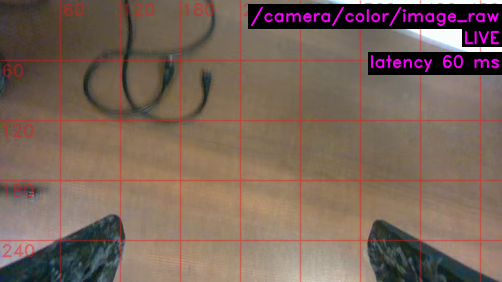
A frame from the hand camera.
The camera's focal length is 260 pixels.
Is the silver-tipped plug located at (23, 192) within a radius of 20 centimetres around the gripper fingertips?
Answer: no
